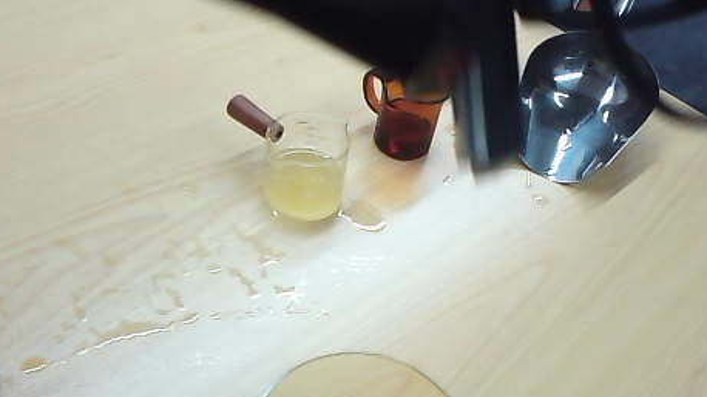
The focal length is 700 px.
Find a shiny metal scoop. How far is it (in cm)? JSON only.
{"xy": [582, 111], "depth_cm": 63.0}
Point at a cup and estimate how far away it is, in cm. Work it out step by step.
Location: (406, 119)
Endpoints: (370, 107), (434, 130)
Size in pixels = √((434 − 370)² + (130 − 107)²) = 68 px
Physical size ≈ 5.8 cm
Distance from the camera = focal length × physical size ÷ size in pixels = 700 × 5.8 ÷ 68 = 59.7 cm
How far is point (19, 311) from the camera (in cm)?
42.4
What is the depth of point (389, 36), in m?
0.18
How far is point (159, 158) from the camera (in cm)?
53.6
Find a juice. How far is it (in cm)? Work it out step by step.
Location: (304, 179)
Endpoints: (264, 179), (341, 188)
Size in pixels = √((341 − 264)² + (188 − 179)²) = 78 px
Physical size ≈ 5.7 cm
Distance from the camera = focal length × physical size ÷ size in pixels = 700 × 5.7 ÷ 78 = 51.2 cm
